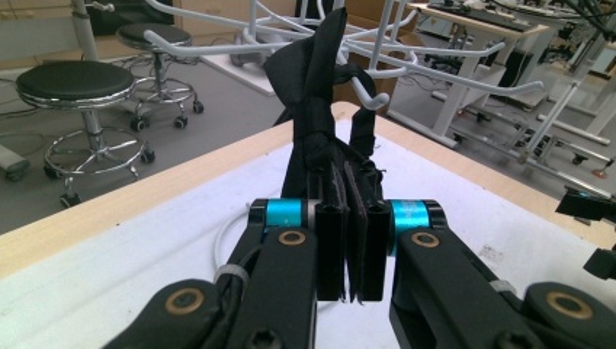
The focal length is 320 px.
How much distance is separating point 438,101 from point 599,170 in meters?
1.17

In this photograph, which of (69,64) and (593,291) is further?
(69,64)

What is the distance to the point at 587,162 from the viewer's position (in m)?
2.15

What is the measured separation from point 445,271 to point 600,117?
343.0 centimetres

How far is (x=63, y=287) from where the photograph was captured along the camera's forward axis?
24.8 centimetres

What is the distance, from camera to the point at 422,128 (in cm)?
208.8

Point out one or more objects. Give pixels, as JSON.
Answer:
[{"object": "rack", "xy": [378, 102]}, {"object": "folded strap", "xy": [320, 93]}]

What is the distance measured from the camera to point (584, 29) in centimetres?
147.6

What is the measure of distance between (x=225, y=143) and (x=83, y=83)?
0.69 metres

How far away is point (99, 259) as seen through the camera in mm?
271

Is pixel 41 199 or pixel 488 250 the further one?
pixel 41 199

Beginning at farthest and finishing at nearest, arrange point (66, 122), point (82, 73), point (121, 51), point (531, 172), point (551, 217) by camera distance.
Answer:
1. point (121, 51)
2. point (531, 172)
3. point (66, 122)
4. point (82, 73)
5. point (551, 217)

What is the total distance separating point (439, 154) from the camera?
21.62 inches

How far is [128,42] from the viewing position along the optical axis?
1352 millimetres

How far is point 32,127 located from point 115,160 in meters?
0.56

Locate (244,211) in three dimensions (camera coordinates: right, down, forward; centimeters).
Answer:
(-6.9, 4.0, 34.2)

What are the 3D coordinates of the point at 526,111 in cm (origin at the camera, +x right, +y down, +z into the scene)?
(193.5, -56.2, 277.2)

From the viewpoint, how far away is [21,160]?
1152 mm
